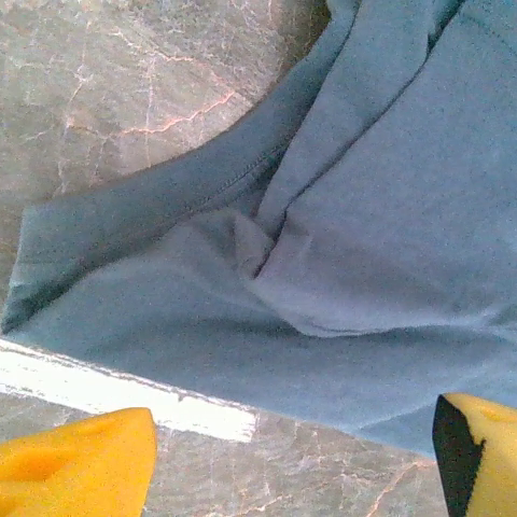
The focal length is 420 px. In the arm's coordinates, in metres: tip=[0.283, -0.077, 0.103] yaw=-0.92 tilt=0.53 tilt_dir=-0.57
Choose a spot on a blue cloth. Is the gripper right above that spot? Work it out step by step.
Blue cloth: at (404, 234)
Spot straight below the gripper: (191, 298)
Gap right in the picture ≈ 0.102 m
Gap up in the picture ≈ 0.014 m
Picture right, in the arm's axes = (cos(yaw), sin(yaw)) = (cos(-0.92), sin(-0.92)) = (0.606, -0.796)
Picture up, in the arm's axes = (-sin(yaw), cos(yaw)) = (0.796, 0.606)
Move = gap right × picture right + gap up × picture up = 0.102 × (0.606, -0.796) + 0.014 × (0.796, 0.606) = (0.073, -0.073) m
Target = tip + move = (0.283, -0.077) + (0.073, -0.073) = (0.356, -0.150) m
Distance to move = √(0.073² + (-0.073)²) = 0.103 m
Lined up (within 0.02 m)? 0.103 ≥ 0.02, so no
